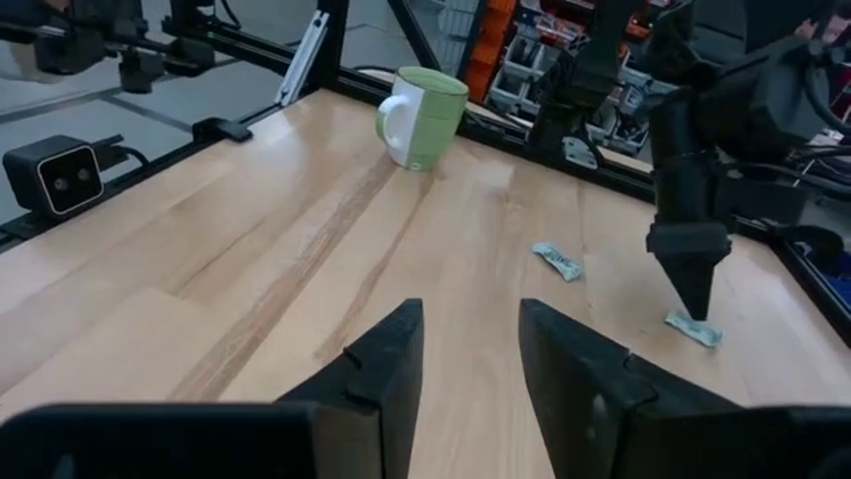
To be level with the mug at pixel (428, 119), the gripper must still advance 40.0 cm.
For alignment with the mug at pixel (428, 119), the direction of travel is left.
